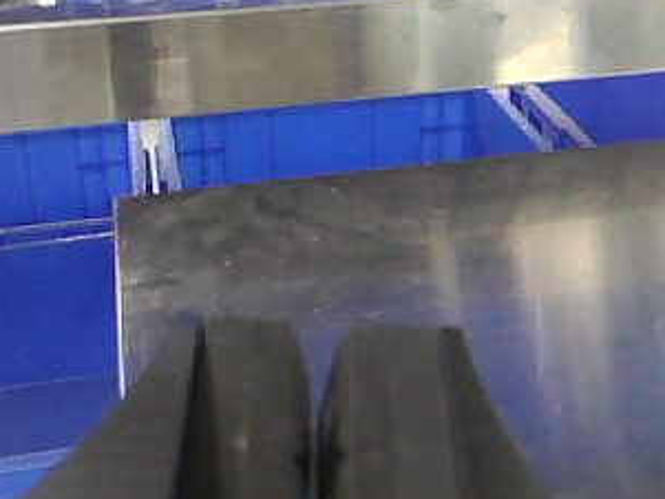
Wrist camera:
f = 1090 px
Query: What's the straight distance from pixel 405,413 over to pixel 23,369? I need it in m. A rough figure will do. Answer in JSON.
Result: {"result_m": 1.11}
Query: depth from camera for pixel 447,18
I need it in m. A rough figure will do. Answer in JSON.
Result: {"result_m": 0.59}
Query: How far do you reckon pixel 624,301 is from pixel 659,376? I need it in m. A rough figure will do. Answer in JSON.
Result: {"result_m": 0.05}
